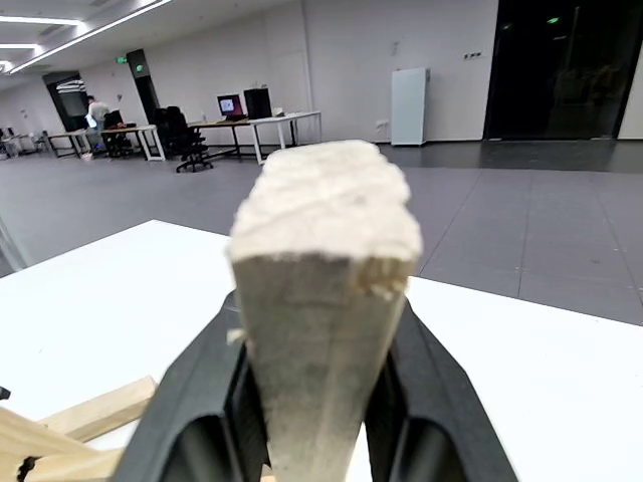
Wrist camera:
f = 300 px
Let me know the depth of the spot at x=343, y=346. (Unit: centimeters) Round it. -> approx. 6 centimeters
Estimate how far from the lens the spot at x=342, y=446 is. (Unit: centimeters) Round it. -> approx. 7 centimeters
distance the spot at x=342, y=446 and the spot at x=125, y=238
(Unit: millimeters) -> approx. 795 millimeters
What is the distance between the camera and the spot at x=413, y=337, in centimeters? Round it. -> approx. 6 centimeters
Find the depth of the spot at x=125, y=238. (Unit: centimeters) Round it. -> approx. 71 centimeters
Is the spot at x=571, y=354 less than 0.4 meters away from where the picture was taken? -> yes
